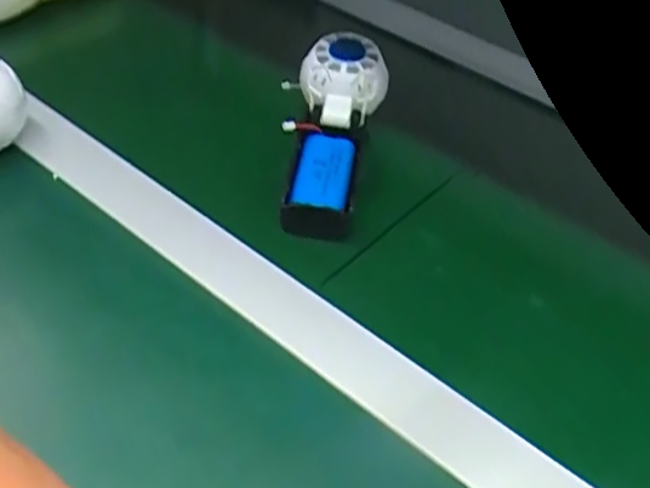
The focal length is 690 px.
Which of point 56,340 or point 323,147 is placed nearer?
point 56,340

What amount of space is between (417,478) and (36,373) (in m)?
0.208

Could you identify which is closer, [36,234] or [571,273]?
[36,234]

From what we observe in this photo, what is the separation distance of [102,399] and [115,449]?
2.8 cm

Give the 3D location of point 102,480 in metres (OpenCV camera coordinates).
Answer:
(-0.112, 0.119, 0.349)

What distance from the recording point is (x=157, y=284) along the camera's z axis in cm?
36.0

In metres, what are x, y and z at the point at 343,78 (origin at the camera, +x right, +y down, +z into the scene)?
(0.014, -0.119, 0.498)

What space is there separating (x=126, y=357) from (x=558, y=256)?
31.7 centimetres

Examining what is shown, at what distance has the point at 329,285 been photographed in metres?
0.449

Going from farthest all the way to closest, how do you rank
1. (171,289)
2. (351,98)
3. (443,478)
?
1. (351,98)
2. (171,289)
3. (443,478)

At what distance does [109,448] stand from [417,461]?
6.24 inches

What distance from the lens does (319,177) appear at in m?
0.457

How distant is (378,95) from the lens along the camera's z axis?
512mm

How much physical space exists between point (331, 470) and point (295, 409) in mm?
34

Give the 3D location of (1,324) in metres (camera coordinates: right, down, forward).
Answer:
(-0.169, 0.042, 0.363)

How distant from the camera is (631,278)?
521 millimetres

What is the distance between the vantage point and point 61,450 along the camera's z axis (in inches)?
14.29

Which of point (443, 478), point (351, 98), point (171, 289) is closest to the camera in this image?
point (443, 478)

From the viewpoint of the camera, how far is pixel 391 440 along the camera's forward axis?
0.314m

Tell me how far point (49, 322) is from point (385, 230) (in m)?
0.210

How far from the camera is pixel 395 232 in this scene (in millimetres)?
454

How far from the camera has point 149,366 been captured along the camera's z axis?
1.191ft
